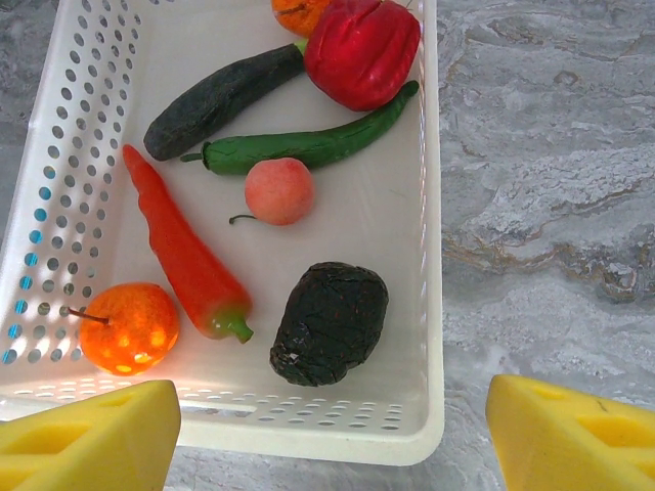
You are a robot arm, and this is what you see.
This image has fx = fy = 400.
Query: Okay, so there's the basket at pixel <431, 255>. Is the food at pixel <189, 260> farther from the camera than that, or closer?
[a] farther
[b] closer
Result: [a]
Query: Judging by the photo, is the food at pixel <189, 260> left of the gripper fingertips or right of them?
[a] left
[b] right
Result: [a]
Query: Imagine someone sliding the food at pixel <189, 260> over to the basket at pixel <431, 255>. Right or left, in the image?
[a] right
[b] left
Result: [a]
